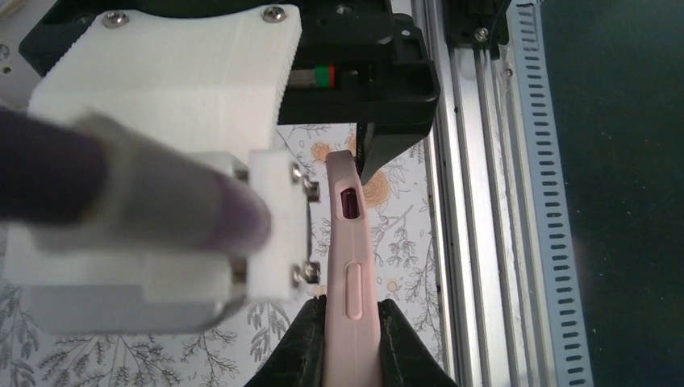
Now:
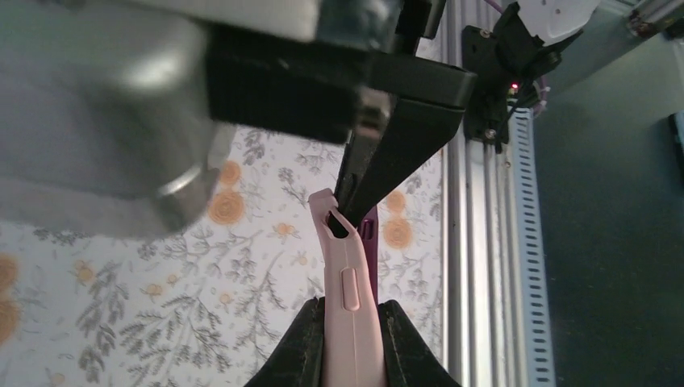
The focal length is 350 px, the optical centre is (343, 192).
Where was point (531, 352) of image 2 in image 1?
[555, 305]
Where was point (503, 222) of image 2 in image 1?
[508, 150]
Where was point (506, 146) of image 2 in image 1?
[504, 47]
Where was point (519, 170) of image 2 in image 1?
[526, 77]
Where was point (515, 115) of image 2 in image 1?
[515, 3]
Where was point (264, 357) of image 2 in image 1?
[220, 364]
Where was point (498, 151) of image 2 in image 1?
[495, 57]
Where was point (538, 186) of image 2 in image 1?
[552, 95]
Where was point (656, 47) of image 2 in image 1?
out of view
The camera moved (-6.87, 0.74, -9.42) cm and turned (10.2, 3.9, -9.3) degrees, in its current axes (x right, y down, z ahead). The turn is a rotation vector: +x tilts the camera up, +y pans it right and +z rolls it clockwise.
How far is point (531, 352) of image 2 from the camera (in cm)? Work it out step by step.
Same point in image 1: (555, 305)
Lens distortion: small
With the camera's turn undone = (555, 305) rotated by (-10.2, -3.9, 9.3) degrees = (513, 406)
Parallax in y = 406 − 352 = 54 px
Pixels from centre = 406 − 192 = 214 px
Depth = (focal length × move down − pixels from centre × move ahead) / parallax = (350 × 0.74 − 214 × (-9.42)) / 54 = (259 − (-2015.88)) / 54 = 2274.88 / 54 = 42.1 cm
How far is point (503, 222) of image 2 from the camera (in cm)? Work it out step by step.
Same point in image 1: (508, 150)
Lens distortion: small
With the camera's turn undone = (508, 150) rotated by (-10.2, -3.9, 9.3) degrees = (479, 237)
Parallax in x = 479 − 503 = -24 px
Pixels from centre = 479 − 343 = 136 px
Depth = (focal length × move right − pixels from centre × move ahead) / parallax = (350 × (-6.87) − 136 × (-9.42)) / (-24) = (-2404.5 − (-1281.12)) / (-24) = -1123.38 / (-24) = 46.8 cm
